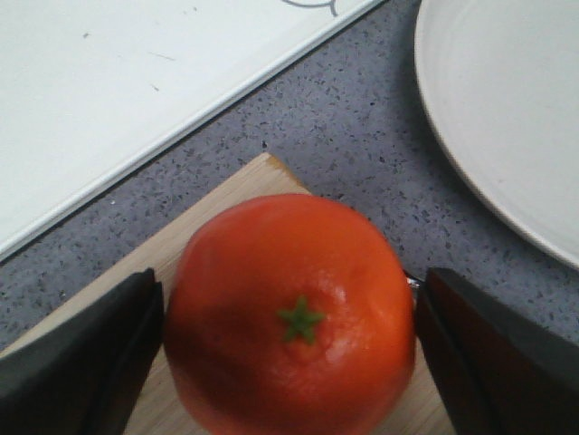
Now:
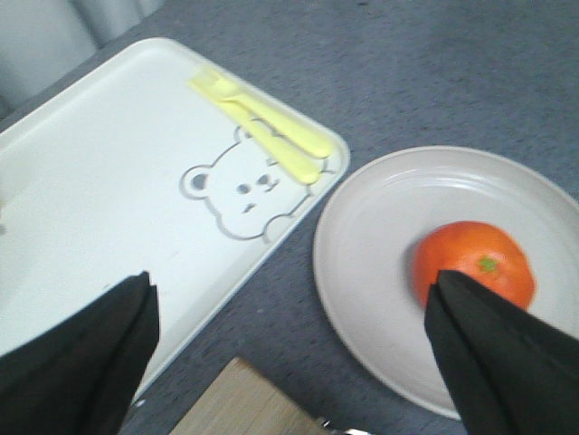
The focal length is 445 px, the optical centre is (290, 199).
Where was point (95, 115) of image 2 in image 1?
out of view
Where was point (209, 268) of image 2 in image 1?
[239, 37]
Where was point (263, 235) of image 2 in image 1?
[331, 5]
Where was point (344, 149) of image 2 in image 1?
out of view
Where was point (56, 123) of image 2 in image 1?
out of view
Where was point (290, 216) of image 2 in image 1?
out of view
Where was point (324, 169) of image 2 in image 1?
out of view
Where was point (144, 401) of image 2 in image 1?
[119, 193]
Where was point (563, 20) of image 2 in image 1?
out of view
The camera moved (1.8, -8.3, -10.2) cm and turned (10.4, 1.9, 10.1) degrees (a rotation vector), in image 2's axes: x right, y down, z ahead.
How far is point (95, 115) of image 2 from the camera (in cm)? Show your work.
Same point in image 1: out of view, so can't triangulate
Depth by eye ~ 40.9 cm
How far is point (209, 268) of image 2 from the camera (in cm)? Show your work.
Same point in image 1: (239, 37)
Lens distortion: small
Corrected for the turn = (239, 37) rotated by (-10.4, -1.9, -10.1) degrees = (207, 135)
Shift in y = 135 - 268 = -133 px
Pixels from centre = 135 - 199 = -64 px
Depth = (focal length * move down - pixels from centre * move ahead) / shift = (445 * (-8.3) - (-64) * (-10.2)) / (-133) = (-3693.5 - 652.8) / (-133) = -4346.3 / (-133) = 32.7 cm
